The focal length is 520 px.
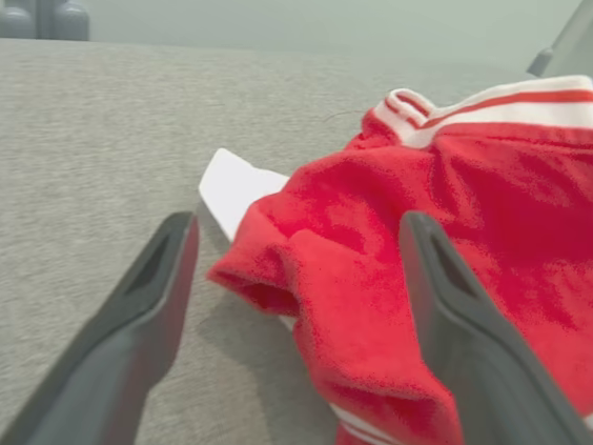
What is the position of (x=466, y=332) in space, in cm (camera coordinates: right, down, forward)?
(2.6, 1.7, 7.9)

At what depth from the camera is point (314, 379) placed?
14.8 centimetres

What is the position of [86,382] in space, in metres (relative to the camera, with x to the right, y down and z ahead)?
(-0.028, 0.021, 0.067)

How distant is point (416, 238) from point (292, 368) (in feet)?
0.391

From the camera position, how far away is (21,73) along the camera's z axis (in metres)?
0.287

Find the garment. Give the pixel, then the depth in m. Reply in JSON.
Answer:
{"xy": [516, 281], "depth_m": 0.153}

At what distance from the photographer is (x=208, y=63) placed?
1.193 ft

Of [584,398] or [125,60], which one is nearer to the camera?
[584,398]

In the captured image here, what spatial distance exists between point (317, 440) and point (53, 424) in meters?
0.139

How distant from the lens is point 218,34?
0.726 meters

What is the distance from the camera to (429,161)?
0.534ft

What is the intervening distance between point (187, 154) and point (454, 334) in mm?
213

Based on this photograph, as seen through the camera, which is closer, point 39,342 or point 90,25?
point 39,342

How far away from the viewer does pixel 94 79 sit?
30.2 cm

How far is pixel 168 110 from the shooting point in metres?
0.297

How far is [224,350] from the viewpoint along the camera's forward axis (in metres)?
0.197
